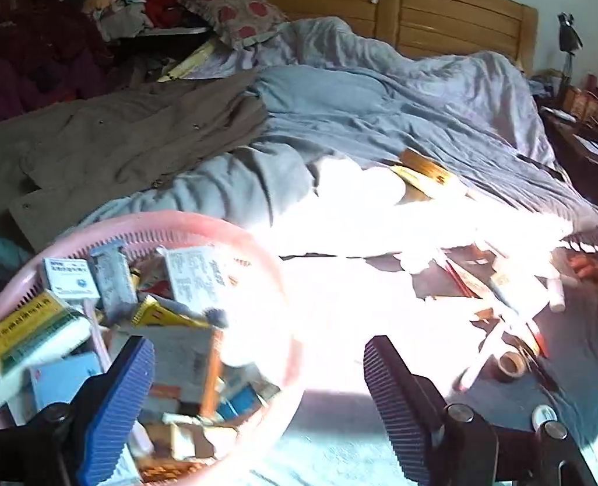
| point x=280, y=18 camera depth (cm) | 144 |
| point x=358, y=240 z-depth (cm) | 56 |
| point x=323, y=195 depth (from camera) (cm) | 52 |
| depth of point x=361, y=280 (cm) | 54 |
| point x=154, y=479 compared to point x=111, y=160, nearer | point x=154, y=479 |
